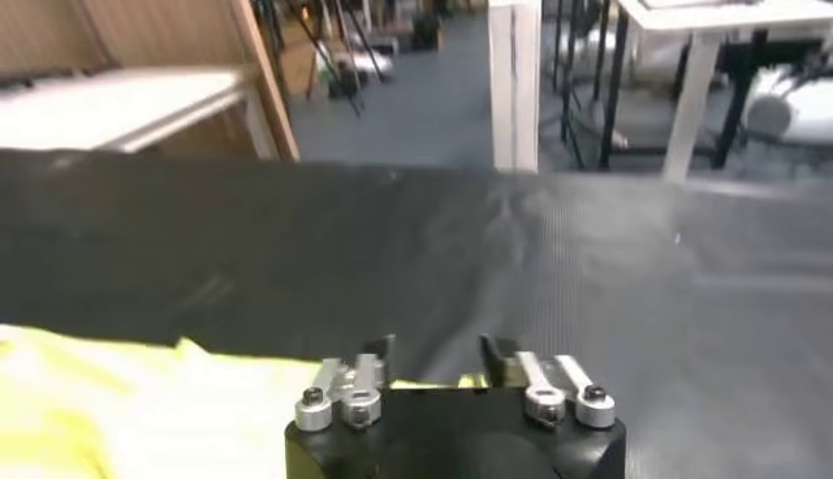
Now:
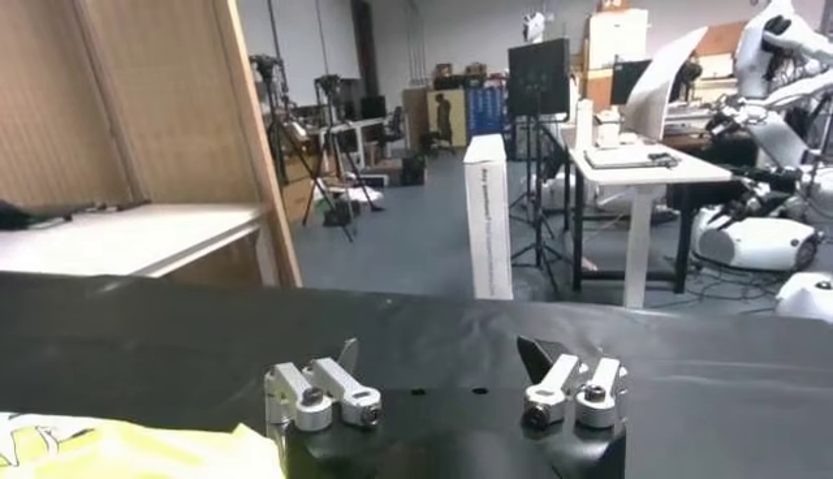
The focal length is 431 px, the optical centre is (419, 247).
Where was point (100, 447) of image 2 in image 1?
[13, 362]
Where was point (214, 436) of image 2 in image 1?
[151, 353]
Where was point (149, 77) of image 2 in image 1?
out of view
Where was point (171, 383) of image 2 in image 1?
[116, 279]
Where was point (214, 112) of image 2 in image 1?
out of view
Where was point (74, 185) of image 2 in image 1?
[32, 45]
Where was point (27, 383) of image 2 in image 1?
out of view
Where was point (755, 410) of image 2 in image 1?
out of view
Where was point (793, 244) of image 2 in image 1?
out of view
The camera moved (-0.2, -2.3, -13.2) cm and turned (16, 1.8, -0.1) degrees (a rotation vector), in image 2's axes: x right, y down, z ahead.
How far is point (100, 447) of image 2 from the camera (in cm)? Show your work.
Same point in image 1: (13, 362)
Lens distortion: small
With the camera's turn undone = (13, 362) rotated by (-16, -1.8, 0.1) degrees = (-69, 511)
Shift in x = -69 − 100 = -169 px
Pixels from centre = -69 − 419 = -488 px
Depth = (focal length × move right − pixels from centre × move ahead) / shift = (431 × (-0.2) − (-488) × (-13.2)) / (-169) = (-86.2 − 6441.6) / (-169) = -6527.8 / (-169) = 38.6 cm
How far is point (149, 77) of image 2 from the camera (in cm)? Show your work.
Same point in image 1: out of view, so can't triangulate
Depth ≈ 152.8 cm
